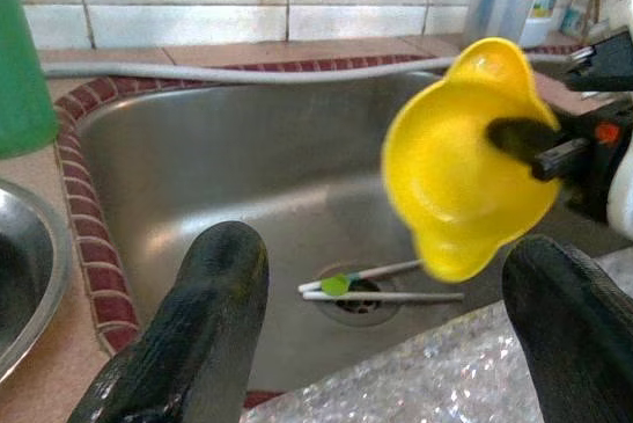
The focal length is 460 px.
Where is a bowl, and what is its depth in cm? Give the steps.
Position in the image: (465, 176)
Endpoints: (417, 94), (531, 227)
Apparent size = √((531 - 417)² + (227 - 94)²) = 175 px
Real size ≈ 10.5 cm
Depth = focal length × real size / apparent size = 460 × 10.5 / 175 = 27.6 cm
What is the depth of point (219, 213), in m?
0.476
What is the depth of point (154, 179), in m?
0.412
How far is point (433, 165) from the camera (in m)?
0.301
